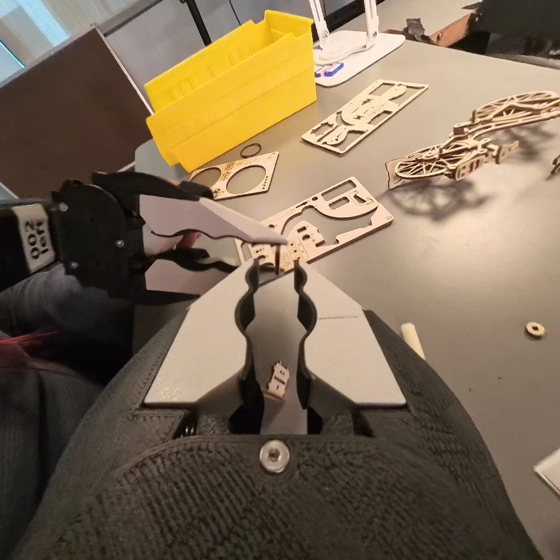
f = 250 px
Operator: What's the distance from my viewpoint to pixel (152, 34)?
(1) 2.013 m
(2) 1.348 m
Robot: 1
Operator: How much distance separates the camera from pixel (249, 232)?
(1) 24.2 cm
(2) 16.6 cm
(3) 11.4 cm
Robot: 2
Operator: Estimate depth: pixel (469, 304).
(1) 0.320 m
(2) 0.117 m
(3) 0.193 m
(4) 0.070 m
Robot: 3
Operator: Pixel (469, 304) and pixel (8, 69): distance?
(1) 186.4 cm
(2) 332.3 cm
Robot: 2
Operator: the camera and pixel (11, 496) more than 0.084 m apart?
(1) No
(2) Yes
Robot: 2
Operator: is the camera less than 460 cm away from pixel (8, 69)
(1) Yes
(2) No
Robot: 1
